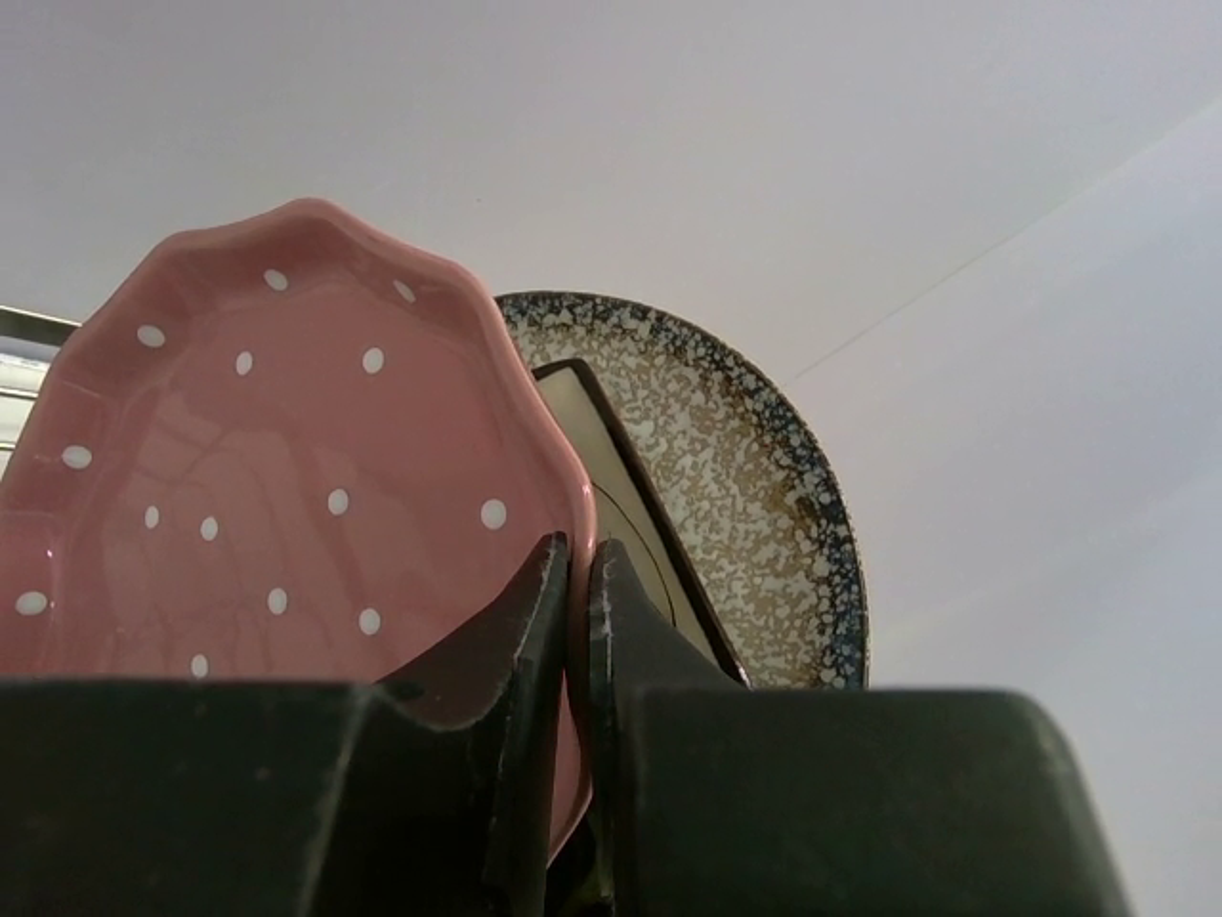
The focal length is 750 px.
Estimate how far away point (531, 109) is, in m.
0.35
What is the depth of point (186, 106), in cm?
28.8
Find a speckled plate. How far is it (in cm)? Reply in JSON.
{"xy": [745, 478], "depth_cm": 29.2}
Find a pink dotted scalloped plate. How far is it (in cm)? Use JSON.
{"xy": [291, 459], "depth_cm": 18.6}
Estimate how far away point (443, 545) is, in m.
0.16
